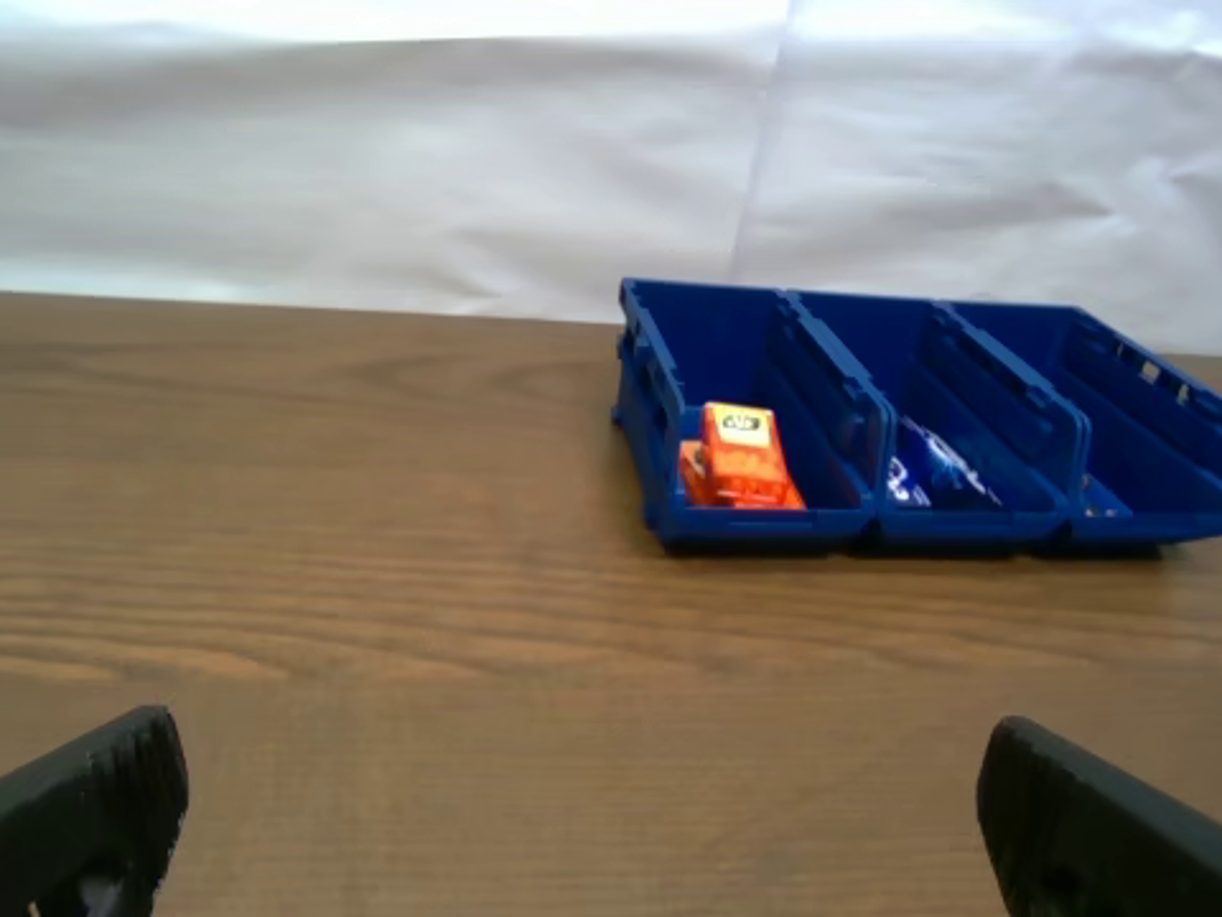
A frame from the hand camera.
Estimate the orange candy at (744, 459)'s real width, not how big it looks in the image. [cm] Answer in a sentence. To fit around the orange candy at (744, 459), the fingers should spread 5.0 centimetres.
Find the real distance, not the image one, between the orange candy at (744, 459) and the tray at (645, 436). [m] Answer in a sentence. Taking depth into account, the orange candy at (744, 459) and the tray at (645, 436) are 0.056 metres apart.
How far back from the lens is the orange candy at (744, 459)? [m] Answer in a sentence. The depth of the orange candy at (744, 459) is 0.394 metres.
